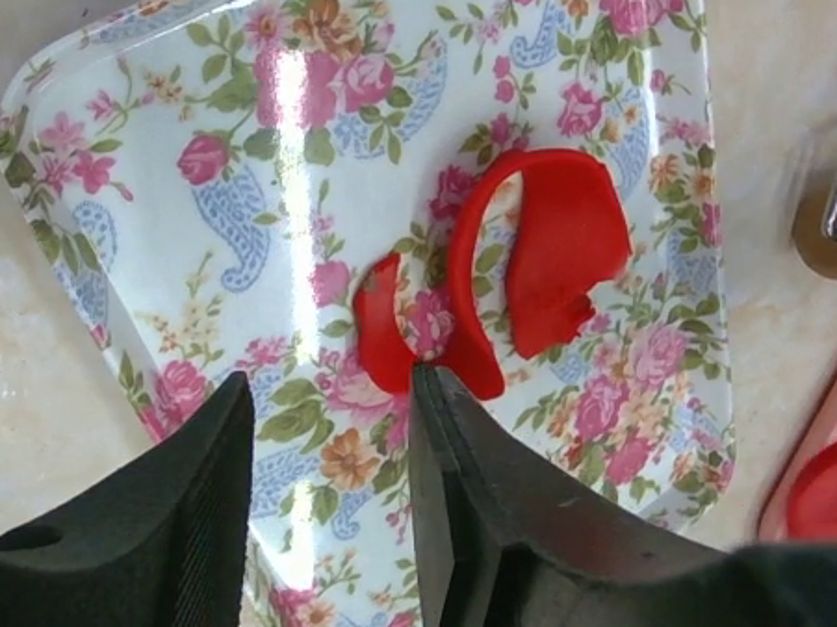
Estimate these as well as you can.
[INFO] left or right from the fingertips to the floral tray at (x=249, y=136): left
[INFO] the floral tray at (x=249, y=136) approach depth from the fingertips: 8.6 cm
